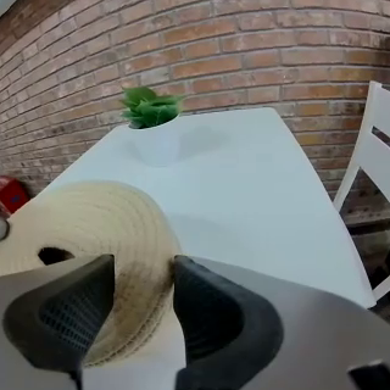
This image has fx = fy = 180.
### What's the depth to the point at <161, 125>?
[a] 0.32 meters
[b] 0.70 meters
[a] 0.32 meters

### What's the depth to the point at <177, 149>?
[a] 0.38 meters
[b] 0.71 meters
[a] 0.38 meters

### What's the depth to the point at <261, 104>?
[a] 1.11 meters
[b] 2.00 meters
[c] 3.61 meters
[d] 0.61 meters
[d] 0.61 meters

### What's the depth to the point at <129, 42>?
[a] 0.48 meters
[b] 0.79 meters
[a] 0.48 meters

